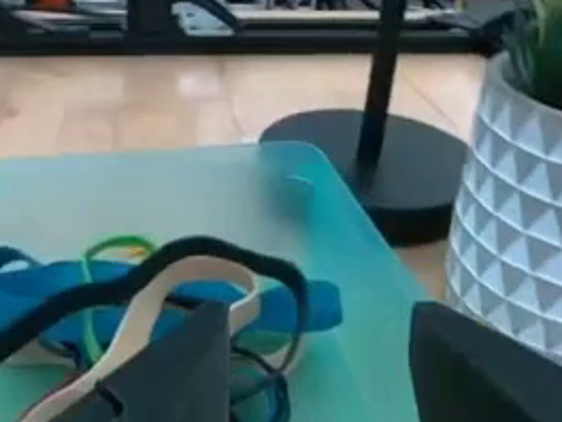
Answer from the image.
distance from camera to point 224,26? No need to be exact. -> about 74 centimetres
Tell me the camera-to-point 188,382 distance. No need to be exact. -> about 8 centimetres
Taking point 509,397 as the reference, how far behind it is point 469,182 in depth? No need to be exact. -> about 26 centimetres
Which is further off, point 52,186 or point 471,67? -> point 471,67
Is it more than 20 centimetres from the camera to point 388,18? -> yes
